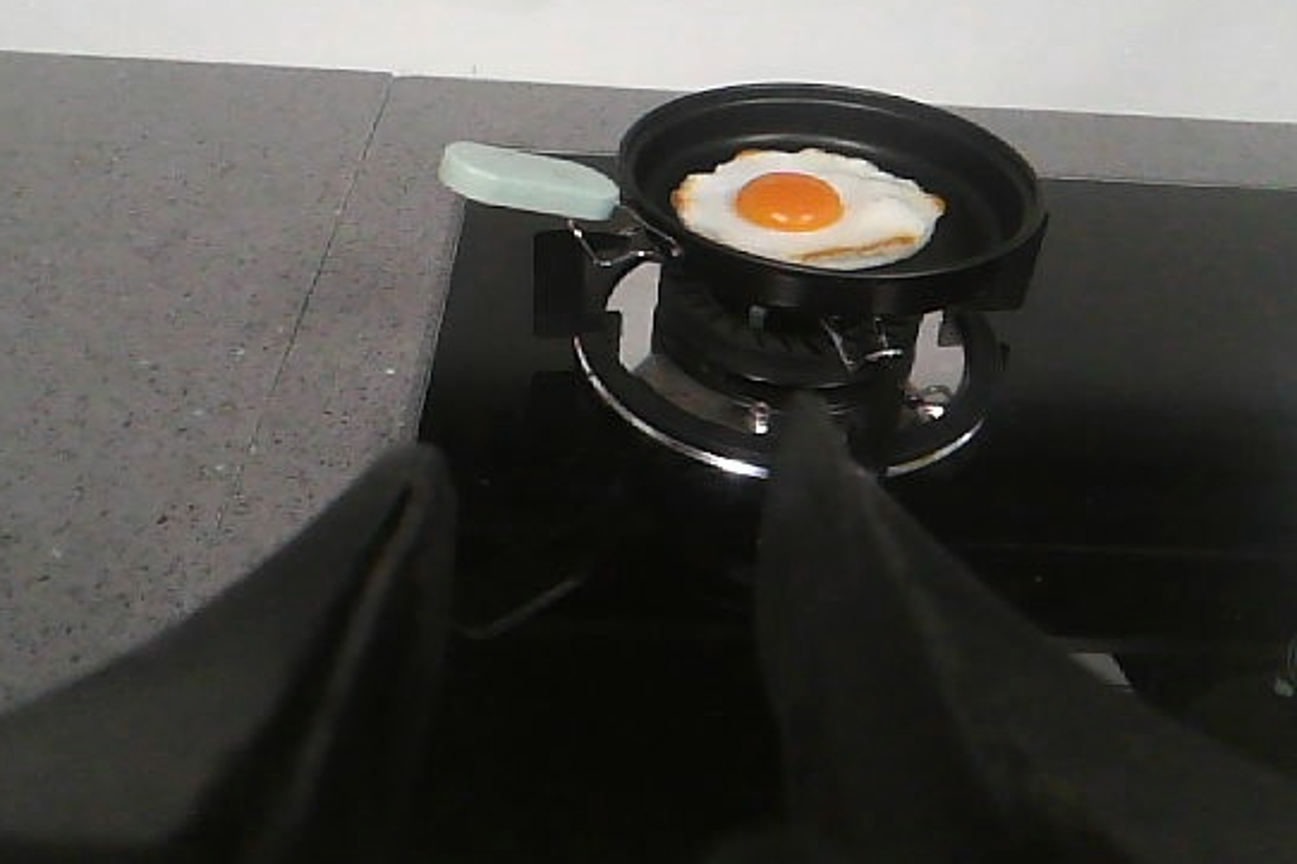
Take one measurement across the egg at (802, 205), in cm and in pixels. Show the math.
Real size ≈ 10.2 cm
Opposite edges: (679, 188), (934, 224)
Size in pixels = √((934 - 679)² + (224 - 188)²) = 258 px
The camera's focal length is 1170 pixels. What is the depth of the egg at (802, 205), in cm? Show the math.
Distance = focal length · real size / size in pixels = 1170 · 10.2 / 258 = 46.3 cm
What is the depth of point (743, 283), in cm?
40.6
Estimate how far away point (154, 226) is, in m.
0.561
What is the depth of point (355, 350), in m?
0.490
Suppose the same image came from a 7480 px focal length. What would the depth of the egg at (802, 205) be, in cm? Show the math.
Distance = focal length · real size / size in pixels = 7480 · 10.2 / 258 = 295.7 cm
